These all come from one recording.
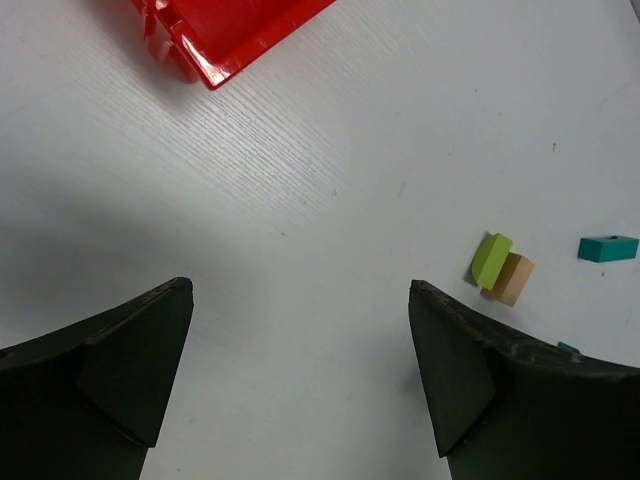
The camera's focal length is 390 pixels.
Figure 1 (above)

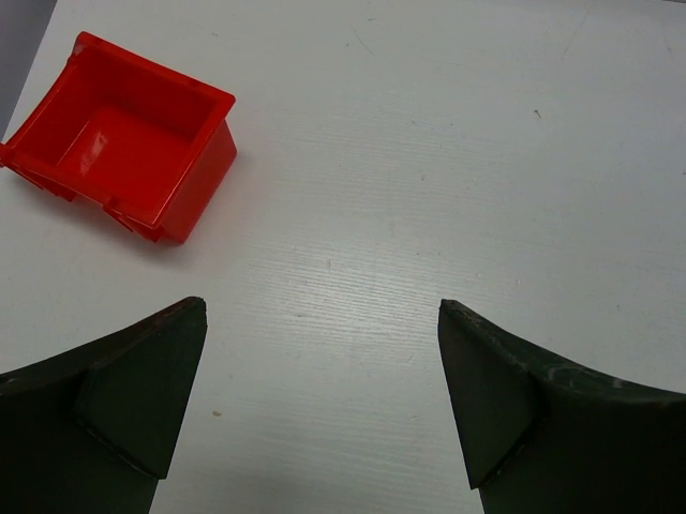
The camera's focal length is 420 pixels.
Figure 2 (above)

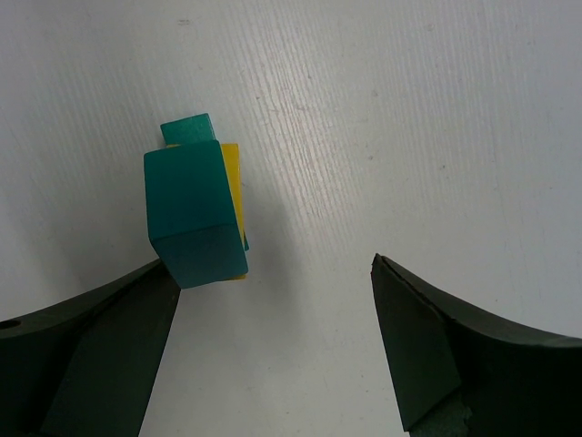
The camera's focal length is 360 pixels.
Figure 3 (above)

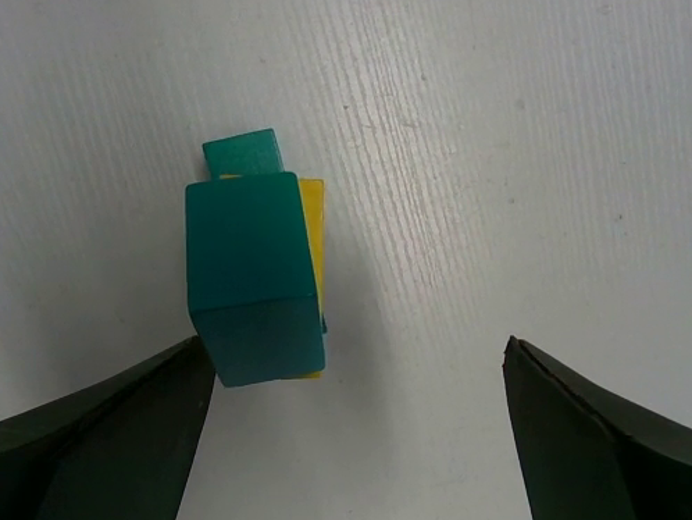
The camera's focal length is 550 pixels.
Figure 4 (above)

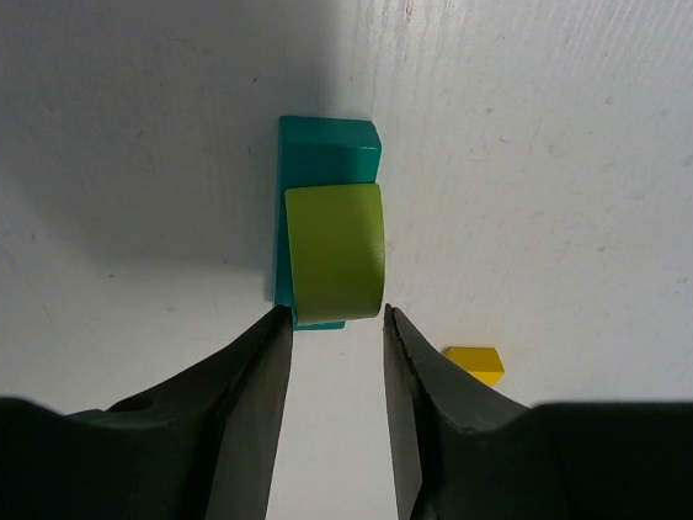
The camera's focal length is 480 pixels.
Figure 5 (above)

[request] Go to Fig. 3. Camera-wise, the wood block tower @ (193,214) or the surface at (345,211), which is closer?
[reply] I'd say the wood block tower @ (193,214).
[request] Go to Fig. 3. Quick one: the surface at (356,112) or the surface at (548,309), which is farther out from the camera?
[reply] The surface at (548,309).
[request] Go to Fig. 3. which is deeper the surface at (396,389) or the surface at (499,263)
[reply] The surface at (499,263) is the more distant one.
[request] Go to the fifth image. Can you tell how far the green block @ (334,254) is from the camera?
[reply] Around 11.6 cm.
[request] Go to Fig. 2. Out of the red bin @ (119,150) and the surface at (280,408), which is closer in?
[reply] The surface at (280,408) is nearer the lens.
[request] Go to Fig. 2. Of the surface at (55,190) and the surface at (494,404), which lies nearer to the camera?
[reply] the surface at (494,404)
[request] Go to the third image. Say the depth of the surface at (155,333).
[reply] I'd say 12.3 cm.
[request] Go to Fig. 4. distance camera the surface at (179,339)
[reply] Approximately 23.0 cm.
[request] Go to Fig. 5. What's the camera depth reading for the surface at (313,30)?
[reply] Looks like 11.0 cm.
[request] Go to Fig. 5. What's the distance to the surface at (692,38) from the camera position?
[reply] I'd say 12.2 cm.
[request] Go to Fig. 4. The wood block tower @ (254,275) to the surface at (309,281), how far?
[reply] Just about 1.1 cm.
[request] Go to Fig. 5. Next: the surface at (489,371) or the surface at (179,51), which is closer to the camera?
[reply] I'd say the surface at (179,51).
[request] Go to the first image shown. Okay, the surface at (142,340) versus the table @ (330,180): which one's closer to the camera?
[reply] The surface at (142,340) is the nearer one.
